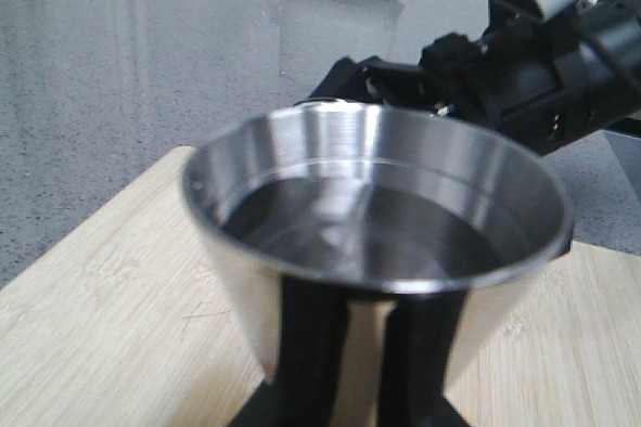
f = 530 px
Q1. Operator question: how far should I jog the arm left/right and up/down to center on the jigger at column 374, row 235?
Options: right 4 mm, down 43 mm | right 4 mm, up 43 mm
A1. right 4 mm, up 43 mm

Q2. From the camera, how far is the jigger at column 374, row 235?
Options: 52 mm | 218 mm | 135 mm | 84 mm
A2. 84 mm

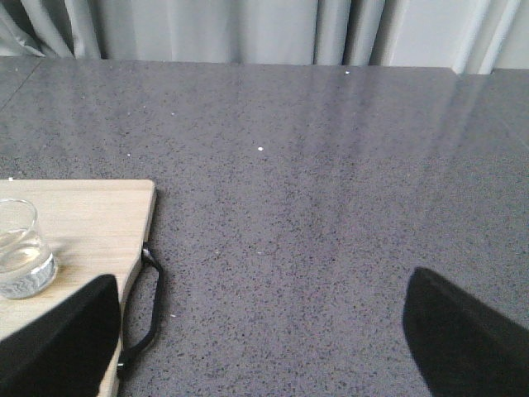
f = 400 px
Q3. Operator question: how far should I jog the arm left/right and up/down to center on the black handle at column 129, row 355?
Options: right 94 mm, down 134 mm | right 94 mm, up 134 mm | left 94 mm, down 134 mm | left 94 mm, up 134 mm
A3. left 94 mm, down 134 mm

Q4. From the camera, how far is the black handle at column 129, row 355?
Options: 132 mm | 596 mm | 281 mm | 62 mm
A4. 281 mm

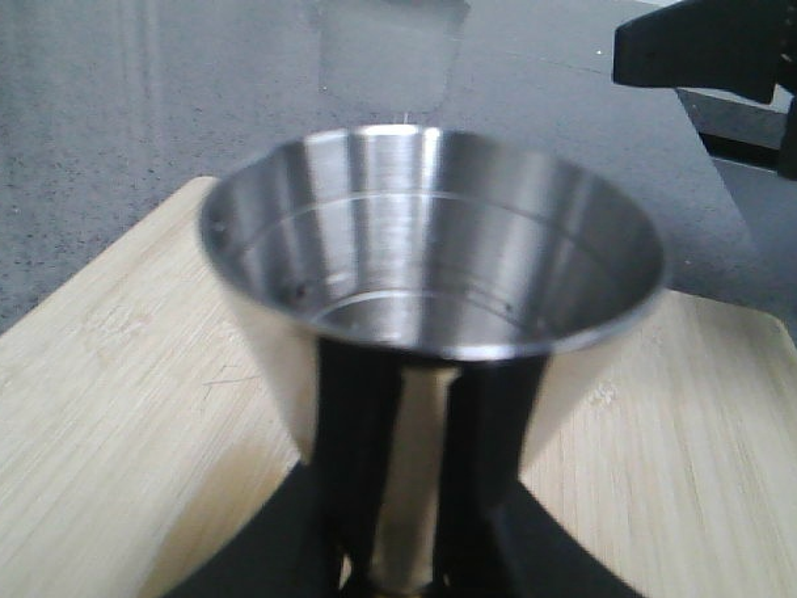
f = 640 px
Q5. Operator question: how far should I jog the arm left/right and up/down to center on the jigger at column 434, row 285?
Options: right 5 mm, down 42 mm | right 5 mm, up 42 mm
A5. right 5 mm, up 42 mm

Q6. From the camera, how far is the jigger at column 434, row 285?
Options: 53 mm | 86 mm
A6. 86 mm

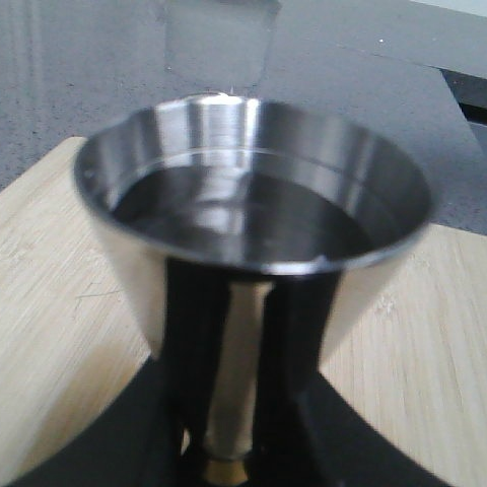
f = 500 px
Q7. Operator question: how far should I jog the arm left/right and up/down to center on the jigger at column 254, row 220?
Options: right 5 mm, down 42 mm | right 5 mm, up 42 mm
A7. right 5 mm, up 42 mm

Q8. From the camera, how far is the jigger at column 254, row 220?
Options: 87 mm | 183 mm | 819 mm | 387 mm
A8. 87 mm

